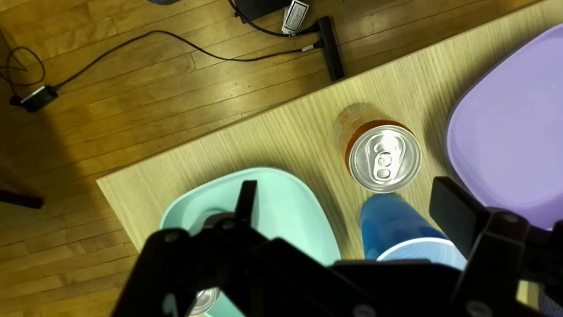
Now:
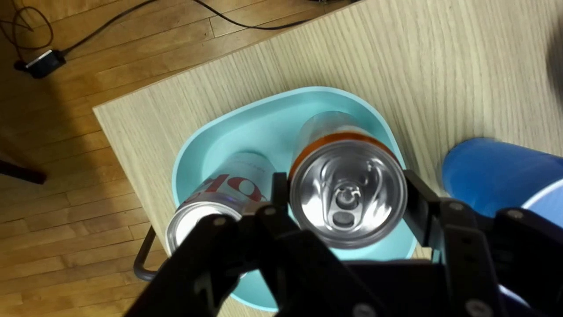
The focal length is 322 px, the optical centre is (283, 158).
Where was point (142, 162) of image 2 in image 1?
[136, 218]
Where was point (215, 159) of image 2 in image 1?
[191, 215]
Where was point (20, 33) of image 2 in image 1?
[13, 72]
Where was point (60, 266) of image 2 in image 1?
[60, 283]
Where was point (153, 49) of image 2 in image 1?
[140, 82]
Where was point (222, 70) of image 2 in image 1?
[193, 151]
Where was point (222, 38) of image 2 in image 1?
[204, 70]
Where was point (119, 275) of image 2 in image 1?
[116, 289]
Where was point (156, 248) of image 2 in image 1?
hidden
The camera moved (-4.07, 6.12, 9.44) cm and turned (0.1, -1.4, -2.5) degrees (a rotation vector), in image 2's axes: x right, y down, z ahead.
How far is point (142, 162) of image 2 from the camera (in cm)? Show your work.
Same point in image 1: (136, 218)
Lens distortion: small
Corrected for the turn = (136, 218) rotated by (-0.1, 1.4, 2.5) degrees = (143, 212)
Parallax in y = 212 - 162 = 50 px
Pixels from centre = 212 - 158 = 54 px
Depth = (focal length * move down - pixels from centre * move ahead) / parallax = (322 * 6.12 - 54 * 9.44) / 50 = (1970.64 - 509.76) / 50 = 1460.88 / 50 = 29.2 cm
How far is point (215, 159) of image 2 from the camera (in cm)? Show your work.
Same point in image 1: (191, 215)
Lens distortion: small
Corrected for the turn = (191, 215) rotated by (-0.1, 1.4, 2.5) degrees = (197, 211)
Parallax in y = 211 - 159 = 52 px
Pixels from centre = 211 - 158 = 53 px
Depth = (focal length * move down - pixels from centre * move ahead) / parallax = (322 * 6.12 - 53 * 9.44) / 52 = (1970.64 - 500.32) / 52 = 1470.32 / 52 = 28.3 cm
